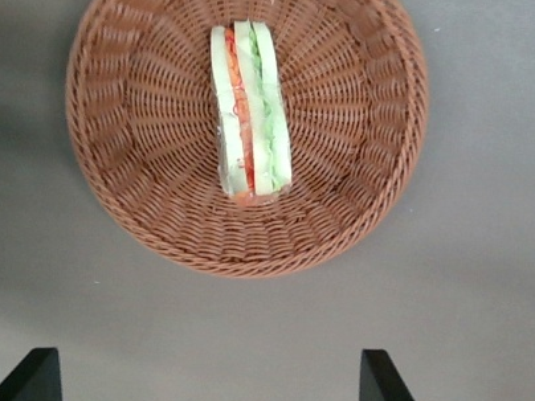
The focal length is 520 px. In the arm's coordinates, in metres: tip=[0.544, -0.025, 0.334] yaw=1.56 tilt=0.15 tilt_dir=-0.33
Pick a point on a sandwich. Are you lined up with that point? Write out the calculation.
Sandwich: at (256, 172)
Where the gripper would land: (247, 174)
Gap right in the image ≈ 0.006 m
Gap up in the image ≈ 0.001 m
Image right, in the arm's axes = (cos(yaw), sin(yaw)) = (cos(1.56), sin(1.56)) = (0.011, 1.000)
Image up, in the arm's axes = (-sin(yaw), cos(yaw)) = (-1.000, 0.011)
Move = gap right × image right + gap up × image up = 0.006 × (0.011, 1.000) + 0.001 × (-1.000, 0.011) = (-0.001, 0.006) m
Target = tip + move = (0.544, -0.025) + (-0.001, 0.006) = (0.543, -0.019) m
Distance to move = √((-0.001)² + 0.006²) = 0.006 m
Lined up (within 0.02 m)? 0.006 < 0.02, so yes
